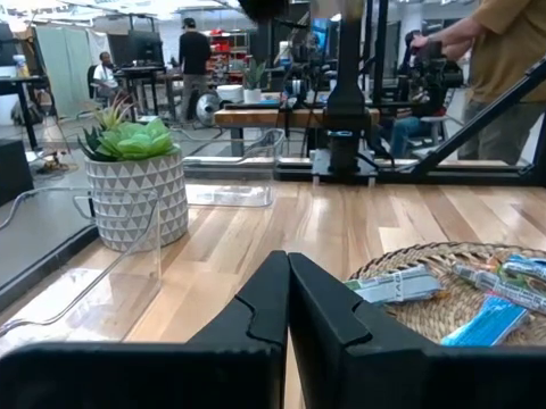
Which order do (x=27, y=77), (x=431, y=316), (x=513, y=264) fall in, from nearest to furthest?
(x=431, y=316) < (x=513, y=264) < (x=27, y=77)

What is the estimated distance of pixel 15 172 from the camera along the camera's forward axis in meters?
3.33

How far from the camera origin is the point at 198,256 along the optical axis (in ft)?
1.60

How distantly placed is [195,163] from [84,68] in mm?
4807

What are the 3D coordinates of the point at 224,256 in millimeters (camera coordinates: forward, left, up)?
(486, 65, -69)

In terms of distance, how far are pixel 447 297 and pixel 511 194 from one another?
15.43 inches

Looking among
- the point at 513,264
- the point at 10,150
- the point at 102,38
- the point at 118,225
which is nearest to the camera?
the point at 513,264

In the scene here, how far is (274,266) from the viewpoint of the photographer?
0.302 feet

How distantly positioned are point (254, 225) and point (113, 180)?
0.713ft

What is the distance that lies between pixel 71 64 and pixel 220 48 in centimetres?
195.0

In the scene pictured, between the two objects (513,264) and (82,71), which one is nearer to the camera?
(513,264)

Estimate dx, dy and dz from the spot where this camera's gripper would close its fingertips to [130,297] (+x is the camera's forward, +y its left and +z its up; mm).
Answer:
(293, 165, -83)

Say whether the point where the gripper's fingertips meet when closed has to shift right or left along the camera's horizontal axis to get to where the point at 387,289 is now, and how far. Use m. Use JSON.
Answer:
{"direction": "right", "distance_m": 0.105}

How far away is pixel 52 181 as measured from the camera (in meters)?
3.83

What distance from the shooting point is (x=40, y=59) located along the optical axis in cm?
448.1

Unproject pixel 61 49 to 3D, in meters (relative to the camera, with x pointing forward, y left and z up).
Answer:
(4.553, 2.684, 1.974)

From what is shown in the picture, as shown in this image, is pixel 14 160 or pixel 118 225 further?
pixel 14 160

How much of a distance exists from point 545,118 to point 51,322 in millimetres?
828

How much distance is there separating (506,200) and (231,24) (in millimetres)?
4855

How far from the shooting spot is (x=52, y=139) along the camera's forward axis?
15.628ft

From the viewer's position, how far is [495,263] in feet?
1.35

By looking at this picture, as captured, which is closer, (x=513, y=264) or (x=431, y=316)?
(x=431, y=316)

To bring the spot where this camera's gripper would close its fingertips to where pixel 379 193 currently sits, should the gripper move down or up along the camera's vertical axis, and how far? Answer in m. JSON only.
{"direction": "up", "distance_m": 0.040}

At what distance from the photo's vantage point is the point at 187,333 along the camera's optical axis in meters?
0.35

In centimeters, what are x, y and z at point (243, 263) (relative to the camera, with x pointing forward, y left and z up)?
(46.9, 3.8, -7.5)

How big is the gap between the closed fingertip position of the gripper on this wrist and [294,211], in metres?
0.51

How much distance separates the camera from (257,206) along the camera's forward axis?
2.129 ft
